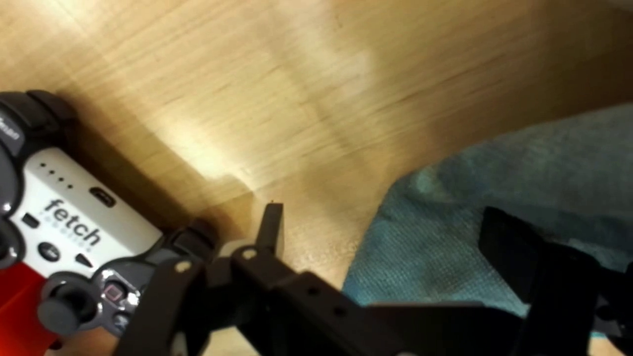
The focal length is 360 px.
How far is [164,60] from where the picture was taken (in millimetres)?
157

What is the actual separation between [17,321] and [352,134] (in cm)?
16.7

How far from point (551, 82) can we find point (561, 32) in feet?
0.057

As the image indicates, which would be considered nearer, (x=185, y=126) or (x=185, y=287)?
(x=185, y=287)

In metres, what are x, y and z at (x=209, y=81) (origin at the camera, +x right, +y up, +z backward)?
(-0.047, 0.042, -0.158)

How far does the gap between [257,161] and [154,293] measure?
87 mm

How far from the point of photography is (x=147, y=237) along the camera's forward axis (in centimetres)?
16.4

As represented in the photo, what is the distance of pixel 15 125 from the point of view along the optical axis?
0.140 meters

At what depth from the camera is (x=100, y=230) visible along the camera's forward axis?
153mm

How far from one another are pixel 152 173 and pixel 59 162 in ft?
0.128

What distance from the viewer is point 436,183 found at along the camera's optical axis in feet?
0.507

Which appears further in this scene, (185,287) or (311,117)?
(311,117)

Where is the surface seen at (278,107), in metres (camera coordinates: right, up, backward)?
(-0.017, 0.031, -0.158)

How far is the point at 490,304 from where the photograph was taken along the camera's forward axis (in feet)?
0.518

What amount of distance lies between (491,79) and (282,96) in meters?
0.083

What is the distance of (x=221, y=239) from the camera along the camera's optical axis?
0.194m

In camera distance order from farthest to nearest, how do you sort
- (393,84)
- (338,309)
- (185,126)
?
(185,126)
(393,84)
(338,309)

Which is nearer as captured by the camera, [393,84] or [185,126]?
[393,84]

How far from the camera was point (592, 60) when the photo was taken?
0.429 feet

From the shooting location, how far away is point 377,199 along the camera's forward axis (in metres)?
0.169

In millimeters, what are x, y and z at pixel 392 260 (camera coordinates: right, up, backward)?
(34, -37, -162)

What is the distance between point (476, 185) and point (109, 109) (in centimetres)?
16.6

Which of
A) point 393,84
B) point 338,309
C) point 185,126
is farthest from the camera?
point 185,126
